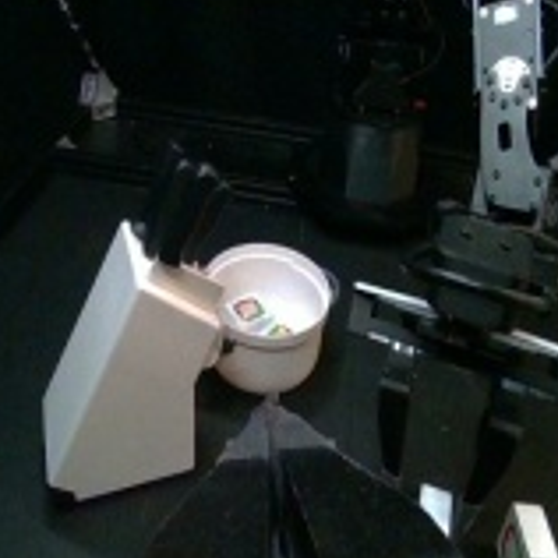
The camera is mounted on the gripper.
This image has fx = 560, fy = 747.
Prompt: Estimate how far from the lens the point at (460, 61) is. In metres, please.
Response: 0.884

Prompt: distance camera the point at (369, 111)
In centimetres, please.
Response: 68.6

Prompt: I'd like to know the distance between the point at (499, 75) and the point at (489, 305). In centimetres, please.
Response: 19.7

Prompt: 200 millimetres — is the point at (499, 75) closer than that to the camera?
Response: no

